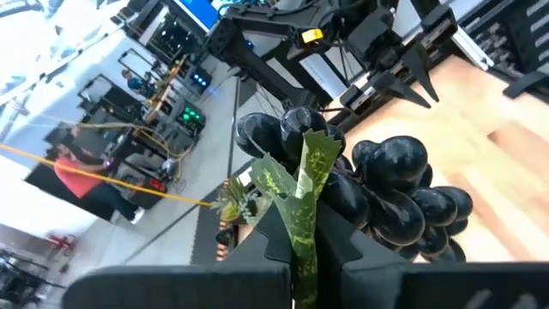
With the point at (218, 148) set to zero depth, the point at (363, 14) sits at -3.70 metres.
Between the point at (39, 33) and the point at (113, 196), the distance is 2.52 metres.
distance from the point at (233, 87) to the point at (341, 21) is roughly 5.08 metres
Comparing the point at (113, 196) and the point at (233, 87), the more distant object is the point at (233, 87).
